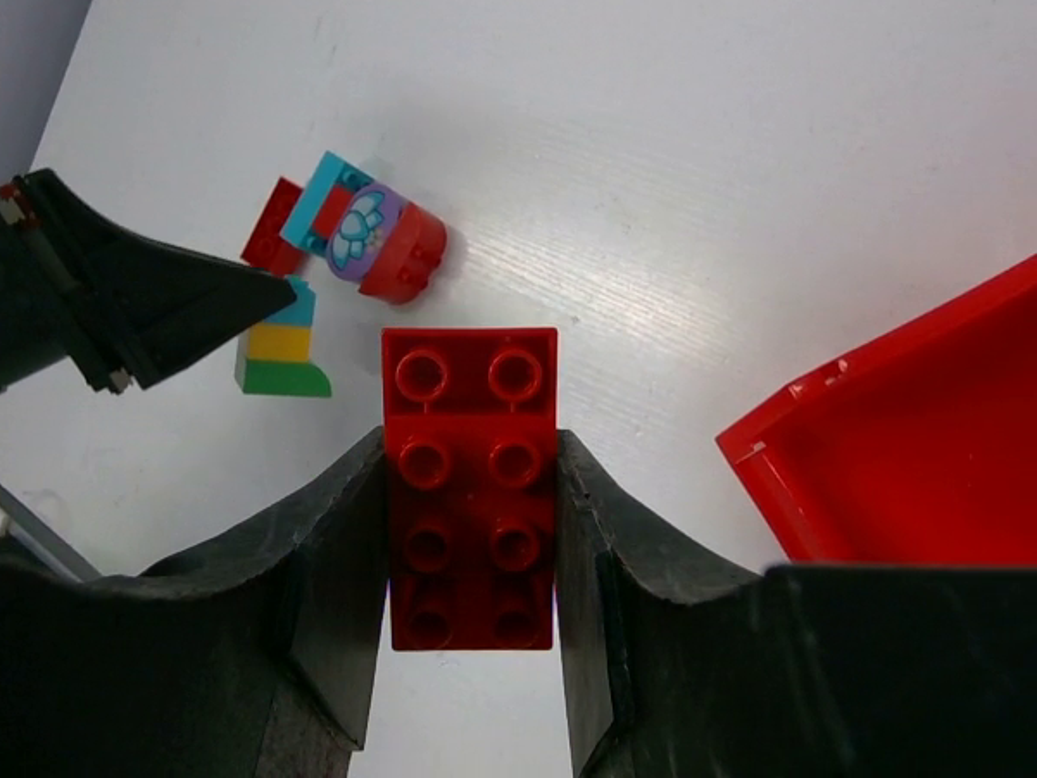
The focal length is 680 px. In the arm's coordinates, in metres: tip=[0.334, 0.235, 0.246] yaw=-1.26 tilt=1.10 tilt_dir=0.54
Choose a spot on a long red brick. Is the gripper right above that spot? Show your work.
Long red brick: pixel (470, 468)
Going straight down, the gripper lands at: (474, 444)
Offset right in the image ≈ 0.010 m
Offset up in the image ≈ -0.005 m
Image right, in the arm's axes = (cos(yaw), sin(yaw)) = (cos(-1.26), sin(-1.26)) = (0.306, -0.952)
Image up, in the arm's axes = (-sin(yaw), cos(yaw)) = (0.952, 0.306)
Move = offset right × image right + offset up × image up = 0.010 × (0.306, -0.952) + (-0.005) × (0.952, 0.306) = (-0.002, -0.011) m
Target = tip + move = (0.334, 0.235) + (-0.002, -0.011) = (0.332, 0.224) m
Length of the move = √((-0.002)² + (-0.011)²) = 0.011 m
Lined up (within 0.02 m)? 0.011 < 0.02, so yes
